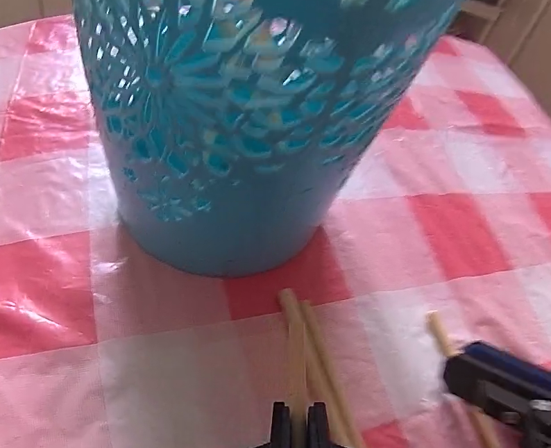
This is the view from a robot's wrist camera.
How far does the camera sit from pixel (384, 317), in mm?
Maybe 181 mm.
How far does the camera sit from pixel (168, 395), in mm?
Maybe 143 mm.
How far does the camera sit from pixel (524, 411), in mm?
Maybe 123 mm.
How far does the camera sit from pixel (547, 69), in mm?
Maybe 803 mm.
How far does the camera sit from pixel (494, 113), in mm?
Maybe 321 mm.
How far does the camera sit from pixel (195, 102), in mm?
Maybe 102 mm.
